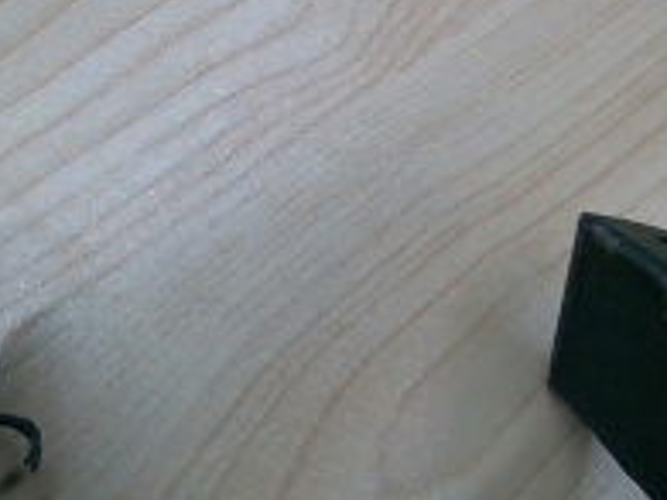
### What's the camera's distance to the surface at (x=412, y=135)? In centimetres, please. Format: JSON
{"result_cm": 12.2}

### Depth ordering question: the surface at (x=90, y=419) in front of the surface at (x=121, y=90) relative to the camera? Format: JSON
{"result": true}

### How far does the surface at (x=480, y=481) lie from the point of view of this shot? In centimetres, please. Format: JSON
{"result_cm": 9.8}

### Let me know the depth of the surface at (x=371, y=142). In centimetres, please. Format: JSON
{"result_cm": 12.0}

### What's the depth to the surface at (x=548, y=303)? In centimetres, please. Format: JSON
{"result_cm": 11.2}

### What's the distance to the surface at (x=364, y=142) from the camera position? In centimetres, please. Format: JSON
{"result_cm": 12.0}

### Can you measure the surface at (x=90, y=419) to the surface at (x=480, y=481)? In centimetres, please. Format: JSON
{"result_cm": 5.1}

